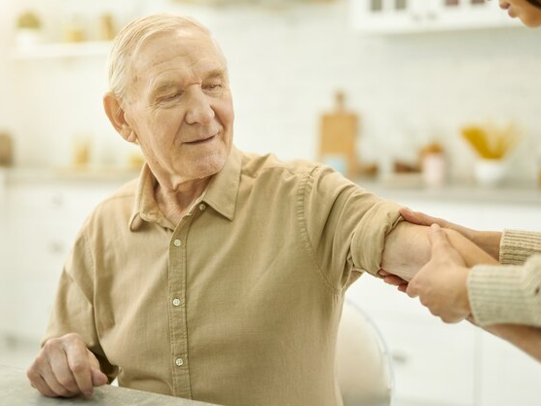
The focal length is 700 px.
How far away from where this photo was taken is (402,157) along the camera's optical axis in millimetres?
3878

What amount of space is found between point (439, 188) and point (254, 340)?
7.15 feet

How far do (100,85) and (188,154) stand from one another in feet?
11.7

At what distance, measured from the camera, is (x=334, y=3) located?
3.94m

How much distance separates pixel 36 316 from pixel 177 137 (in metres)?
3.23

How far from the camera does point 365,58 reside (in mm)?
3902

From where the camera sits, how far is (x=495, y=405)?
118 inches

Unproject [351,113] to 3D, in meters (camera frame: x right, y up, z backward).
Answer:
(0.46, 0.50, -3.94)

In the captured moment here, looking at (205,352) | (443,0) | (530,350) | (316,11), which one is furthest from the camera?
(316,11)

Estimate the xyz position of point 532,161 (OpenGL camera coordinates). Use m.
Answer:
(1.34, 0.21, -3.57)

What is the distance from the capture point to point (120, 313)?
1435 mm

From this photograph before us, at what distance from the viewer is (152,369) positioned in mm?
1354

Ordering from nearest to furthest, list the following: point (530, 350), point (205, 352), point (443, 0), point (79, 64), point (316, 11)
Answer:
point (530, 350), point (205, 352), point (443, 0), point (316, 11), point (79, 64)

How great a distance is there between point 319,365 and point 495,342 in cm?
188

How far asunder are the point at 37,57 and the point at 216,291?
13.6 ft

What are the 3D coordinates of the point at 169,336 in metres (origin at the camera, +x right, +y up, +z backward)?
(-0.19, -0.26, -1.34)

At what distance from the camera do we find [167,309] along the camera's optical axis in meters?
1.36

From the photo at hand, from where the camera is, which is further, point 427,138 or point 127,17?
point 127,17

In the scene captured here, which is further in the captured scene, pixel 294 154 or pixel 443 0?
pixel 294 154

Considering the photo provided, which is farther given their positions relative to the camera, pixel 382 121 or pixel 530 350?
pixel 382 121

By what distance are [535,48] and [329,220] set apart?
104 inches

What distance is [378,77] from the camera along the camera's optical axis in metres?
3.88

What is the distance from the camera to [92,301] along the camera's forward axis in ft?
4.81
